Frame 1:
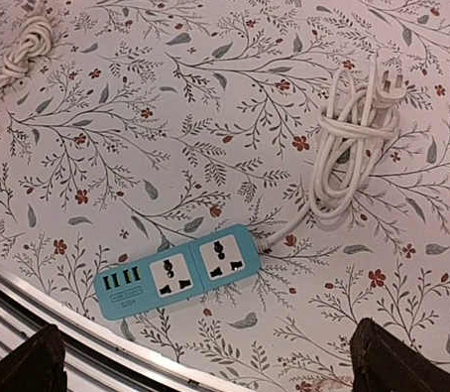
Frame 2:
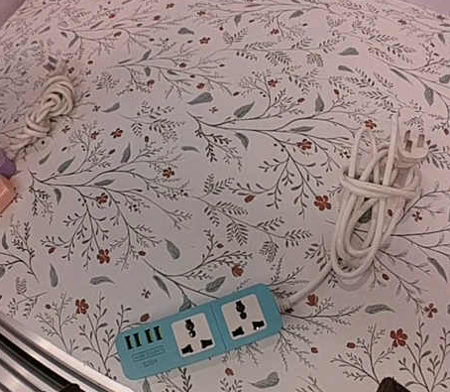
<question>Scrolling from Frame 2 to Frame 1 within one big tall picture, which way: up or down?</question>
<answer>down</answer>
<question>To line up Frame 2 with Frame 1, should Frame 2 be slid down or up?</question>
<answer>up</answer>
